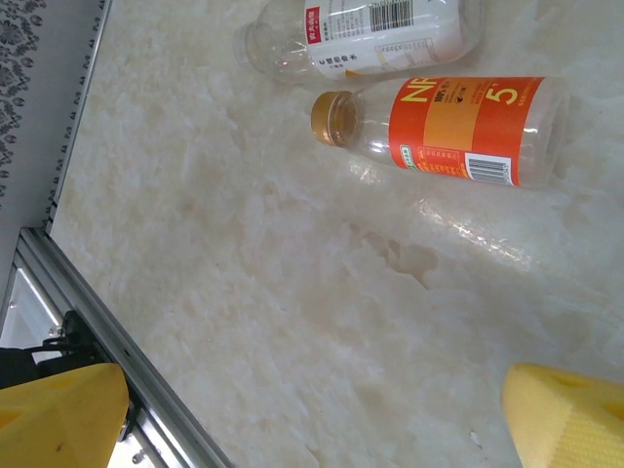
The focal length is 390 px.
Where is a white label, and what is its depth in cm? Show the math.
Position in the image: (356, 36)
Edges: (307, 39), (460, 39)
Size in pixels = 460 − 307 = 153 px
Actual size ≈ 9.9 cm
Distance = focal length × actual size / size in pixels = 390 × 9.9 / 153 = 25.2 cm
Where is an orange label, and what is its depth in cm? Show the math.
Position in the image: (458, 127)
Edges: (391, 112), (523, 131)
Size in pixels = √((523 − 391)² + (131 − 112)²) = 133 px
Actual size ≈ 7.5 cm
Distance = focal length × actual size / size in pixels = 390 × 7.5 / 133 = 22.0 cm
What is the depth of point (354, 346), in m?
0.311
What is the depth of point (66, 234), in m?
0.570
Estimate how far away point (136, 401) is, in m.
0.477
